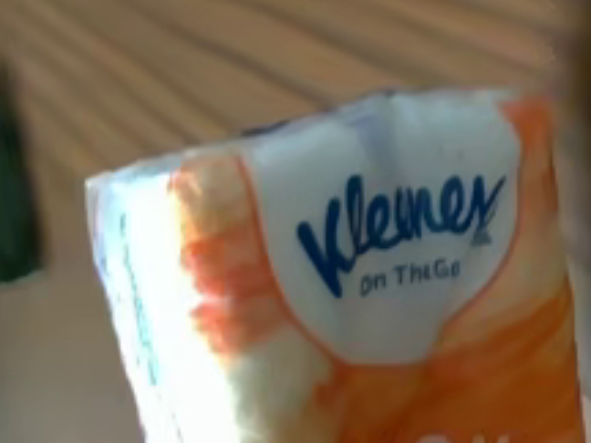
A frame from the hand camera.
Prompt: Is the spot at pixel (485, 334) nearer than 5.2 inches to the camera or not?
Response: yep

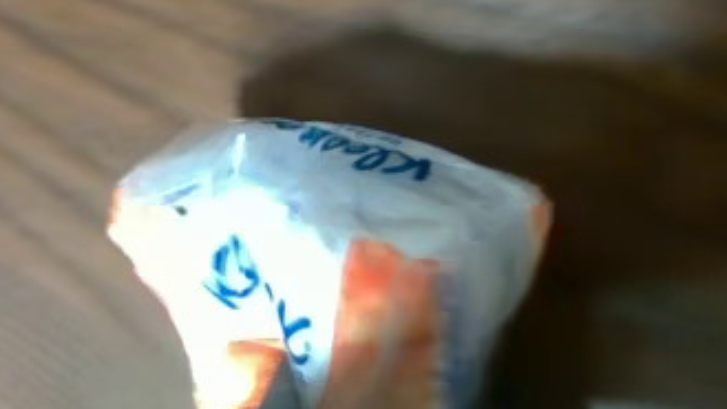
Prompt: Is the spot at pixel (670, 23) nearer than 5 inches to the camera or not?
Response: yep

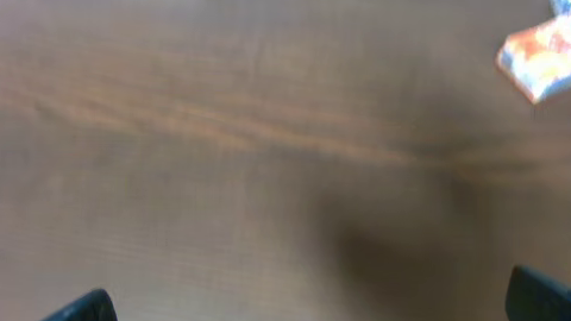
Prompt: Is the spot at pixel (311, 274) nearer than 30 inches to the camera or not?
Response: yep

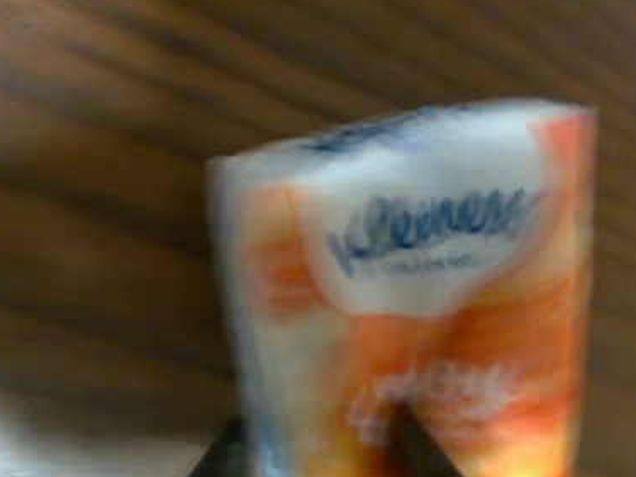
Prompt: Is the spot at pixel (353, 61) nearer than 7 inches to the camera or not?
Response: yep

